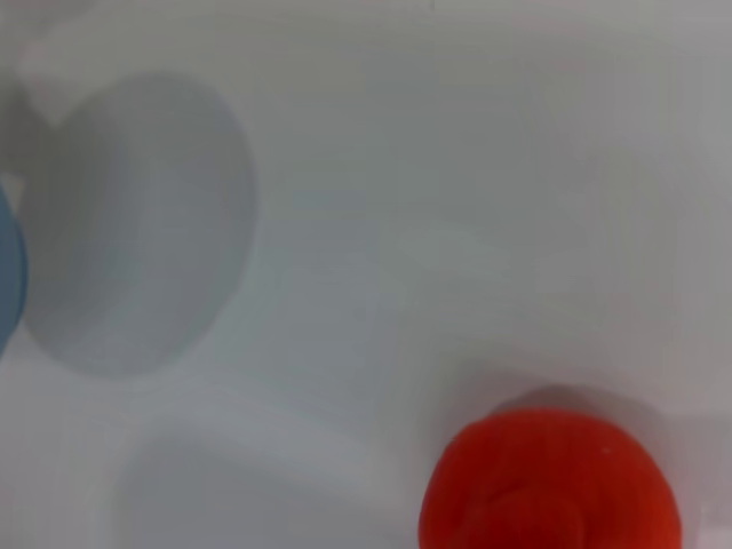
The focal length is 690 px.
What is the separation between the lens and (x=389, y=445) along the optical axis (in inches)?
11.57

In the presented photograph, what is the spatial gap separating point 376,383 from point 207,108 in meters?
0.16

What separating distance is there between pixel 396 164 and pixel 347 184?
0.082ft

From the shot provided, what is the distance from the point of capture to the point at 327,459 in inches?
11.95

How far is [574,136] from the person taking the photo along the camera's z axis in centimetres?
28.7

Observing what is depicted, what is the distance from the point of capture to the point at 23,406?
363mm

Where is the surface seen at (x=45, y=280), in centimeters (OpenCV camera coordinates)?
(-17.3, 0.2, 36.9)

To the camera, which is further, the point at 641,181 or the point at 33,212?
the point at 33,212

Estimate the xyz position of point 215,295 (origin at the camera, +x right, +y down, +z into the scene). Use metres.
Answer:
(-0.078, 0.010, 0.340)

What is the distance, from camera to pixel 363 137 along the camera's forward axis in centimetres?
32.0

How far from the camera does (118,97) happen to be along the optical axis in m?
0.37

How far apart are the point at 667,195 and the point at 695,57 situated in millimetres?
56

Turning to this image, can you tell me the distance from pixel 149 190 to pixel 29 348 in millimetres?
106

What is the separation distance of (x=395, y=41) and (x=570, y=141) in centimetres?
9.5

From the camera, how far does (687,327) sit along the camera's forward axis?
0.855ft

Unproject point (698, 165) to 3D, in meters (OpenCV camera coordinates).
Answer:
(0.123, -0.042, 0.266)

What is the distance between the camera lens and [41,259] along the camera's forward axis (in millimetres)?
372

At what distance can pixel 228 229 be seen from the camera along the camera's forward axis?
340 millimetres

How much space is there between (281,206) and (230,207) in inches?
1.13
